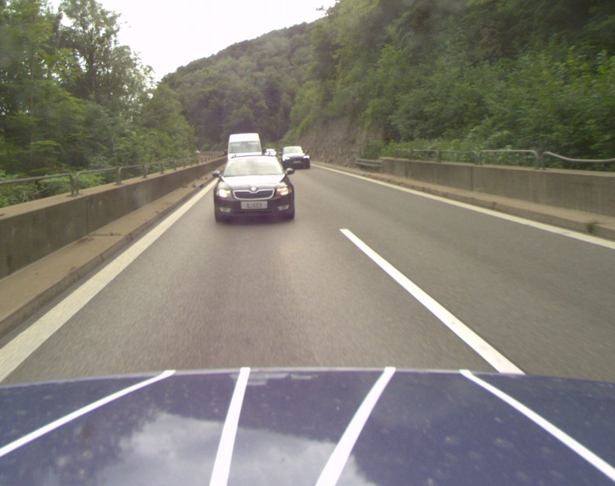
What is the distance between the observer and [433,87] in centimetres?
2365

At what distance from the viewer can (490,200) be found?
37.7ft

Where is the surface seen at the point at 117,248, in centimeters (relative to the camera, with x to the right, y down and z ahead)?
(-318, 11, 693)

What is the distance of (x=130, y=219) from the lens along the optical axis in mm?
9772

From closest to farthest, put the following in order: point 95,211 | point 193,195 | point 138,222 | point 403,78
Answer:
point 95,211, point 138,222, point 193,195, point 403,78

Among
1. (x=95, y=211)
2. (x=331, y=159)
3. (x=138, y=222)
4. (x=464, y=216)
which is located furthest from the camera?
(x=331, y=159)

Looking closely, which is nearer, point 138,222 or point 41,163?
point 138,222

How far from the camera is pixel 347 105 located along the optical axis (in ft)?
108

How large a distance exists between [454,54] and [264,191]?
18.7 metres

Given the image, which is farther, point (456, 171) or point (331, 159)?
point (331, 159)

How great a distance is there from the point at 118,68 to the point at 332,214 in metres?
41.2

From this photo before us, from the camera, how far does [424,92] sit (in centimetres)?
2416

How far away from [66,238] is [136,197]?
4018 millimetres

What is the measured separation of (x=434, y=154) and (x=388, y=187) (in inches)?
82.0

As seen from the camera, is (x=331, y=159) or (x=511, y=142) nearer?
(x=511, y=142)

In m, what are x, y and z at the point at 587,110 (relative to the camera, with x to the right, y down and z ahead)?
(8.74, -4.27, 14.39)

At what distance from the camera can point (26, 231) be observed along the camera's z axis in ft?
17.0

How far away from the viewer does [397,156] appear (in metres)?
19.4

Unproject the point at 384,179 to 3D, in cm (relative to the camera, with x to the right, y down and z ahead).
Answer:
(306, -265, 1806)

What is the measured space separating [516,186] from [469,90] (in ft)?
35.7

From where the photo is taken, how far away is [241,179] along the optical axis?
10.8 meters

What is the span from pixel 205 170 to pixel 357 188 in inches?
492

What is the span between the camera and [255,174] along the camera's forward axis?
39.5 ft
